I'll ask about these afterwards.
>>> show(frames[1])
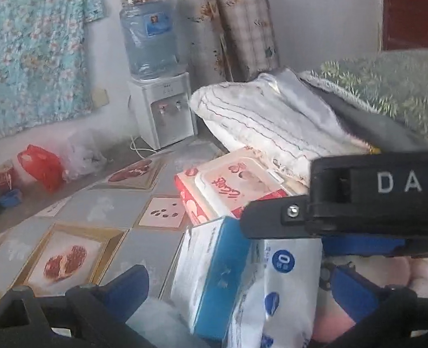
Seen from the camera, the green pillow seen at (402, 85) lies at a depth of 44.7 cm.
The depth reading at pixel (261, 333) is 14.7 cm.
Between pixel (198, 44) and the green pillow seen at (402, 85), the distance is 127.5 cm.
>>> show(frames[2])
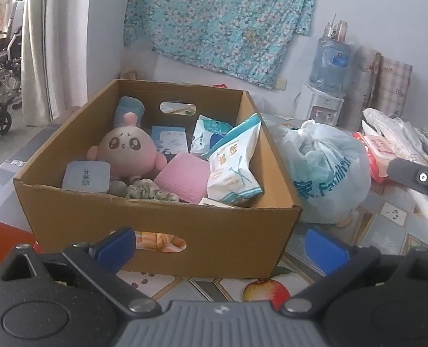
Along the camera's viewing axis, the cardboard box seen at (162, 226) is 25.1 cm out.
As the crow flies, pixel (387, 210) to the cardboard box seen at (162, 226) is 42.6 cm.
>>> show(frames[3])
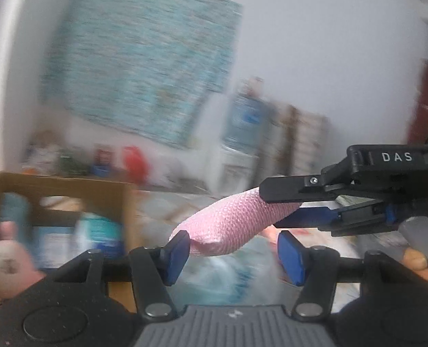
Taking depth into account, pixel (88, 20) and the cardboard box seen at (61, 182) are 159.5 cm apart.
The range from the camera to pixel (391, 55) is 194.1 cm.
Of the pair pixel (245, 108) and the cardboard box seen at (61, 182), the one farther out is pixel (245, 108).
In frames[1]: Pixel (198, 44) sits 153.5 cm from the camera.
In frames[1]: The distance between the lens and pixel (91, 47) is 141.1 cm.
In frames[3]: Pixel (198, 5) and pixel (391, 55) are 195.0 cm apart.
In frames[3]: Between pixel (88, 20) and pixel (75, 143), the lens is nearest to pixel (88, 20).
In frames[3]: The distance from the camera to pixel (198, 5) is 155.3 cm.
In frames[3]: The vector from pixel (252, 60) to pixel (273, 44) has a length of 21.5 cm.
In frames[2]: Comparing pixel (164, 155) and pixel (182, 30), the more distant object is pixel (182, 30).
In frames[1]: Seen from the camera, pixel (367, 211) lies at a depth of 8.9 cm.
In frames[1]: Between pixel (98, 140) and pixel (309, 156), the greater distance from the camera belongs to pixel (98, 140).
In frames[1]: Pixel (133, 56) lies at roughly 139.2 cm from the camera.
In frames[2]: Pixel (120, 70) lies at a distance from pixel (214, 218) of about 192.2 cm.
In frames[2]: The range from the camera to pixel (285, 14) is 159.2 cm.
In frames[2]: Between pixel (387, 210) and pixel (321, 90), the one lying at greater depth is pixel (321, 90).
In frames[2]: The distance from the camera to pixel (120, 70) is 182.5 cm.
